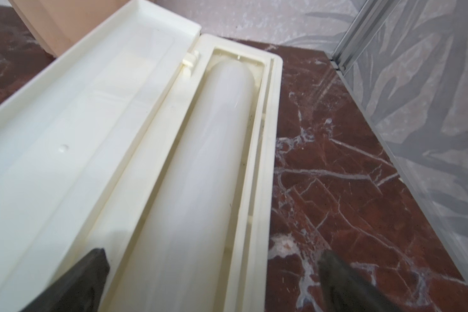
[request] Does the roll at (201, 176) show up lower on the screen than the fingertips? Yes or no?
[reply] no
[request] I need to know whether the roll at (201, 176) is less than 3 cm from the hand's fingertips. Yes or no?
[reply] no
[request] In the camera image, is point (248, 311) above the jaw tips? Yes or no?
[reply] no
